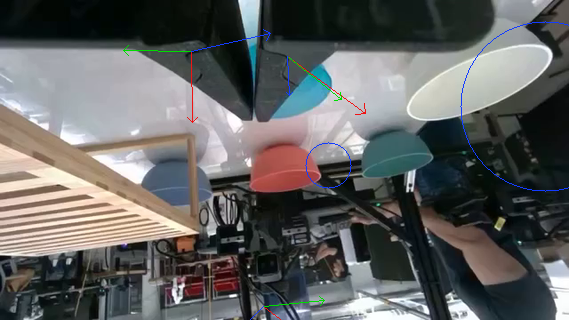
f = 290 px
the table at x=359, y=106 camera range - 0.512 m.
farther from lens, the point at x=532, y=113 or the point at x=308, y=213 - The point at x=532, y=113.
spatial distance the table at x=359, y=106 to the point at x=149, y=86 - 0.344 m.
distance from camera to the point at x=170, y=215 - 0.341 m.
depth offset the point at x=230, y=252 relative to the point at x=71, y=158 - 0.401 m.
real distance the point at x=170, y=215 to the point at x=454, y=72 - 0.430 m.
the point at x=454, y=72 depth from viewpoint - 0.404 m.
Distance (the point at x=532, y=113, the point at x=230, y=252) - 3.791 m.
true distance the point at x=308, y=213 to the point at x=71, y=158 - 1.102 m.
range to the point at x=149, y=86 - 0.379 m.
